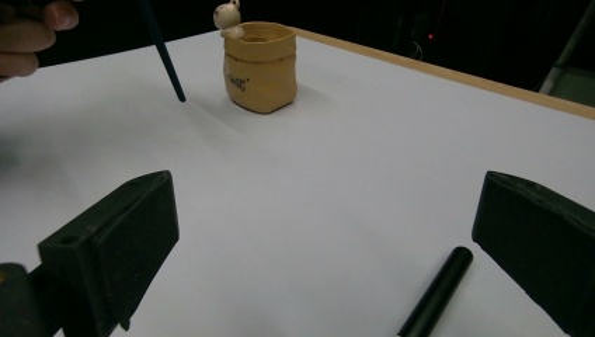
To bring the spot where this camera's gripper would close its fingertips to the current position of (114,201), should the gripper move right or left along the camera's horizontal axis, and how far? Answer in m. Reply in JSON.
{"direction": "left", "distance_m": 0.051}

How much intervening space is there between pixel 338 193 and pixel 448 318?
10.8 cm

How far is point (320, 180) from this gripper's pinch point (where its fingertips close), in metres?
0.14

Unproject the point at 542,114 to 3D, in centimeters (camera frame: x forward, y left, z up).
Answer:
(33.0, -26.8, 5.9)

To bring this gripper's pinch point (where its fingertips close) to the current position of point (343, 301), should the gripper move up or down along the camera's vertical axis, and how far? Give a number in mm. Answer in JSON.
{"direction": "down", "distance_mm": 66}

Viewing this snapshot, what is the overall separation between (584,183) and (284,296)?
25.4cm

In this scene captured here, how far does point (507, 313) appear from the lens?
0.16 m

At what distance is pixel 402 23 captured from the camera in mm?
1636

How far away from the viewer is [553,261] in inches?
2.66

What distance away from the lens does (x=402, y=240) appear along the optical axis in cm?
19.8

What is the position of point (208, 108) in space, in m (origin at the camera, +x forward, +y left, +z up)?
(0.344, 0.100, 0.067)

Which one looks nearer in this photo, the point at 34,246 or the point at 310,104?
the point at 34,246

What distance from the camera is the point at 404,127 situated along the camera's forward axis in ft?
1.02

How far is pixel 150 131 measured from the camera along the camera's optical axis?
307 mm

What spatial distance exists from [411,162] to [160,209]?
0.23 meters

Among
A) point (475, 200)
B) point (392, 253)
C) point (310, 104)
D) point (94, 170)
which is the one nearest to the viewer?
point (392, 253)

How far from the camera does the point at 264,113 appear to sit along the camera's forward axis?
335 mm

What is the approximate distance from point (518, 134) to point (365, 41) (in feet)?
4.29

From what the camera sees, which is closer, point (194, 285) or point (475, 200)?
point (194, 285)

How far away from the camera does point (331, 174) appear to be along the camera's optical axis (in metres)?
0.25

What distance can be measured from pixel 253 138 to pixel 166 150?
0.265 ft

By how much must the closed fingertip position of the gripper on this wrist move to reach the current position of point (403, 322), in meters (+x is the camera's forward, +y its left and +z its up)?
(0.044, -0.046, -0.073)

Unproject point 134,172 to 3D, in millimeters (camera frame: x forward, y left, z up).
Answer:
(257, 138, -3)

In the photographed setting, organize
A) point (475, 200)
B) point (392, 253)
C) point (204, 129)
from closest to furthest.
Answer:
point (392, 253)
point (475, 200)
point (204, 129)

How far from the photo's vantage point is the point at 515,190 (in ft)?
0.25

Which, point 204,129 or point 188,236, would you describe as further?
point 204,129
